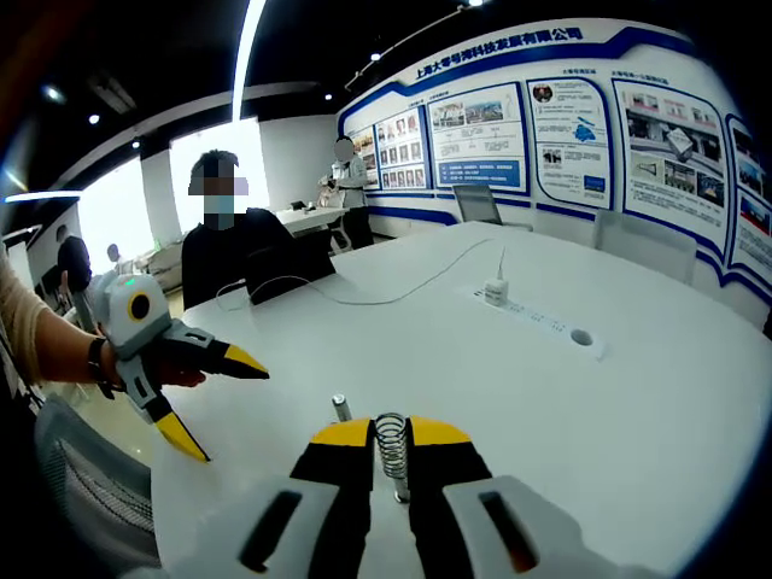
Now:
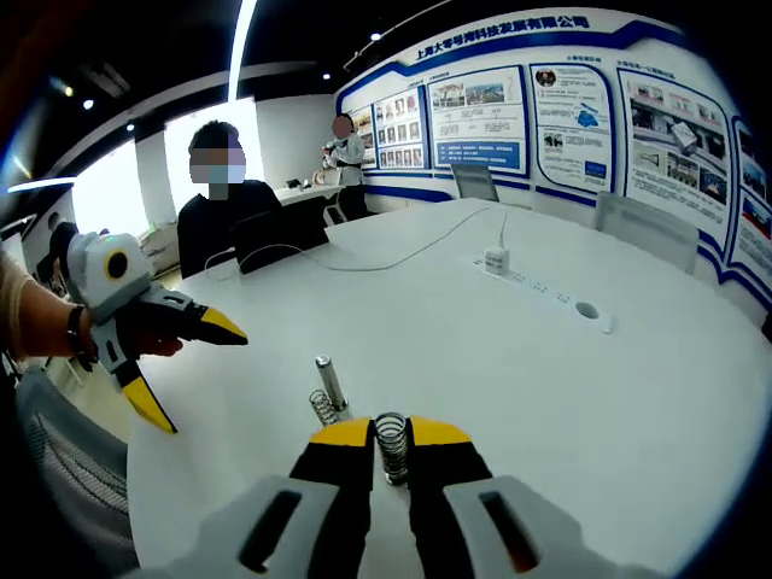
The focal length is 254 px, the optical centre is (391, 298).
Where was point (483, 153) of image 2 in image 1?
[483, 172]
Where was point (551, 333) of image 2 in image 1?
[545, 363]
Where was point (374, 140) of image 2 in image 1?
[376, 161]
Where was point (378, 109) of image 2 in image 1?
[379, 129]
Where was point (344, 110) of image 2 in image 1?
[346, 131]
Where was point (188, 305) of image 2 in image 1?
[211, 343]
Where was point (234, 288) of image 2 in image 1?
[246, 319]
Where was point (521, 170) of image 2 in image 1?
[522, 188]
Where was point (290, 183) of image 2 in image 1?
[294, 205]
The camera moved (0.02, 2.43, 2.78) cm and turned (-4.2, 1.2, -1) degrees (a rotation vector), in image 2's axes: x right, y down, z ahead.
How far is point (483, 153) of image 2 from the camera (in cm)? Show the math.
In image 1: (483, 172)
Lens distortion: too large to triangulate
Depth ≈ 202.5 cm
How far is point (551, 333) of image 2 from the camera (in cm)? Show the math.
In image 1: (545, 363)
Lens distortion: too large to triangulate
Depth ≈ 25.6 cm
